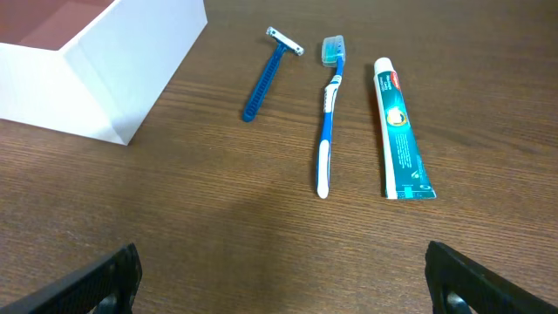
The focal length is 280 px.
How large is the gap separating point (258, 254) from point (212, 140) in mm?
105

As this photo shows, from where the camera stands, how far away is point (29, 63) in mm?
173

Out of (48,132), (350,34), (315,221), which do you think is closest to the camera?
(315,221)

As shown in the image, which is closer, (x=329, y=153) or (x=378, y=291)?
(x=378, y=291)

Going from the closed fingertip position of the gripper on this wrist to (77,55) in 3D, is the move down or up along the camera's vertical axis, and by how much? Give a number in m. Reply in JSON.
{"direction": "up", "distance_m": 0.097}

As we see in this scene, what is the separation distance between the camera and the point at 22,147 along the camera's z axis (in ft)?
0.784

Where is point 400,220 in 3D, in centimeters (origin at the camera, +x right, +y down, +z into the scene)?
(9.0, 4.7, 20.4)

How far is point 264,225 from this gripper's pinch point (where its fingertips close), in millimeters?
109

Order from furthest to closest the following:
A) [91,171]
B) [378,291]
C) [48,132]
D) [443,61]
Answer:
1. [443,61]
2. [48,132]
3. [91,171]
4. [378,291]

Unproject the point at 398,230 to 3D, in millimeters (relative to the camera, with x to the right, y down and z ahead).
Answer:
(87, 53, 200)

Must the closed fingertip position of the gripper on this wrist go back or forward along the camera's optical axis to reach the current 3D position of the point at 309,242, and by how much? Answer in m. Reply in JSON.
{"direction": "forward", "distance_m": 0.100}

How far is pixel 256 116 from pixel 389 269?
162 mm

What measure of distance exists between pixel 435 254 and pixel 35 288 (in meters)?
0.229

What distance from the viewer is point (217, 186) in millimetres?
220

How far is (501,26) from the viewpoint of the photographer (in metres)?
0.344

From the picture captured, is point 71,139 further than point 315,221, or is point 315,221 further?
point 71,139

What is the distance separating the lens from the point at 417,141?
24.4 cm

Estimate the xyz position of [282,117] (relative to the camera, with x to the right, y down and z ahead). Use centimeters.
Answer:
(0.6, -3.5, 25.9)

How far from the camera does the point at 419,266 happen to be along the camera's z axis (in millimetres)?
186

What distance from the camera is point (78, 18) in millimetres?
343

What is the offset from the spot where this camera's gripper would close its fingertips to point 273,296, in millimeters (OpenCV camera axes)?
(-2, 53, 81)

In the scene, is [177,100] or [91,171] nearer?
[91,171]

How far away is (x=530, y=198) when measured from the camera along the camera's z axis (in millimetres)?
214

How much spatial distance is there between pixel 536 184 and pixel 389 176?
0.119 m

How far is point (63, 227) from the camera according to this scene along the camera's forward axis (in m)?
0.200

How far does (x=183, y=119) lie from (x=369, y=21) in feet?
0.842

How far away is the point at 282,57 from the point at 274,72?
3.5cm
